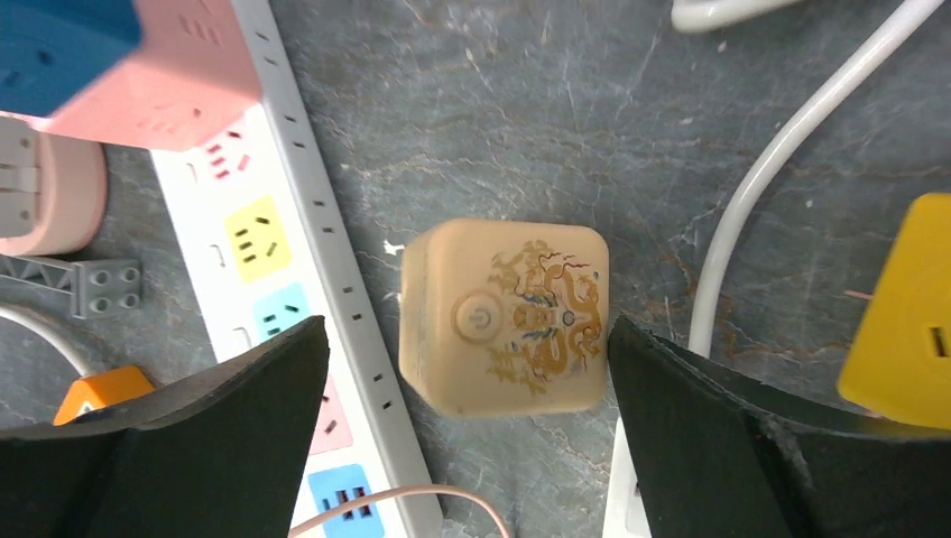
Considering only the pink adapter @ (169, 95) and the yellow plug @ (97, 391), is the yellow plug in the foreground or the background? -> The background
Answer false or true: in the wrist camera view, the gripper is to the left of the yellow plug. -> False
Under the rule 'ignore the pink adapter unless it is the farther of it and the yellow plug from the lens', is the pink adapter ignored? -> Yes
